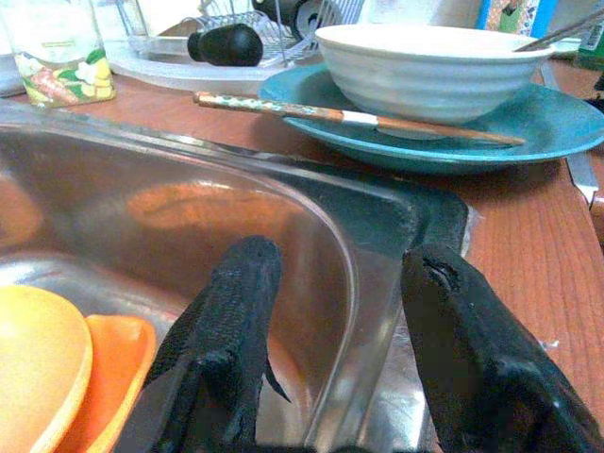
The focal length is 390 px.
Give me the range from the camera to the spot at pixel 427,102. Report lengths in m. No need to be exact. 0.23 m
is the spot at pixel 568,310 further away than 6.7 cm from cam yes
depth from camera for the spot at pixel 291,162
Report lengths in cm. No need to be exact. 25 cm
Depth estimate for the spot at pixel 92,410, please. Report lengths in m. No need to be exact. 0.22 m
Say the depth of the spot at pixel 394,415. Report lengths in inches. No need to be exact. 4 in
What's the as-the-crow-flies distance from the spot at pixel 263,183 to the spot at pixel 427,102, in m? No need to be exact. 0.11 m
